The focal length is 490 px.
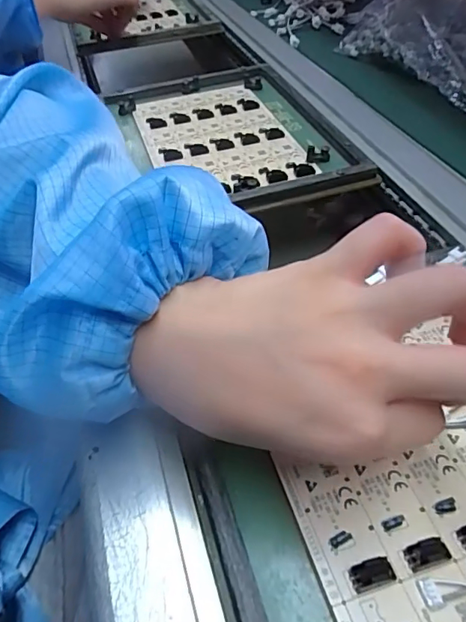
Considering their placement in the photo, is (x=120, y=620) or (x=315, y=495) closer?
(x=120, y=620)

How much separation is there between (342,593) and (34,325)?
15.8 cm

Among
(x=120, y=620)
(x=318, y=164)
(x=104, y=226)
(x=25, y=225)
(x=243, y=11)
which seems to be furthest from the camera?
(x=243, y=11)

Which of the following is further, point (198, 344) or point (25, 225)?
point (25, 225)

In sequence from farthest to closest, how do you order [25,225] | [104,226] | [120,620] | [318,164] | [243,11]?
1. [243,11]
2. [318,164]
3. [25,225]
4. [120,620]
5. [104,226]

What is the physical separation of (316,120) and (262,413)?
1.163 feet

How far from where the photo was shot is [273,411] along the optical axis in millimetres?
172

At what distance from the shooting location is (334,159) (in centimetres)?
40.5

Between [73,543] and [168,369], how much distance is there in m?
0.303

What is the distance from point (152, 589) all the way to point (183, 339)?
0.097 meters

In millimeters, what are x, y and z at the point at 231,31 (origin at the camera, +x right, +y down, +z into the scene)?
(-2, -378, 623)

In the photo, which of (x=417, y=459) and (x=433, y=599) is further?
(x=417, y=459)

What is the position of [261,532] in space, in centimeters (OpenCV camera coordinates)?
(1.2, 9.4, 22.0)

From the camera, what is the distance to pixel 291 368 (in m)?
0.170

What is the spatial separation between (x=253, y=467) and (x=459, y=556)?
0.088 meters

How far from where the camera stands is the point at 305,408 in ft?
0.555

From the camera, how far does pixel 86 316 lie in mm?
179

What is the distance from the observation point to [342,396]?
0.167 meters

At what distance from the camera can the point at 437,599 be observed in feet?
0.651

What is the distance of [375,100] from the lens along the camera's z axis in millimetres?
473

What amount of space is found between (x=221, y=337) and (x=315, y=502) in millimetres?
95

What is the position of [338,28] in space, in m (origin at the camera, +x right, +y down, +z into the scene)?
(0.134, -0.361, 0.595)

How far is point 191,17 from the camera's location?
2.128 feet
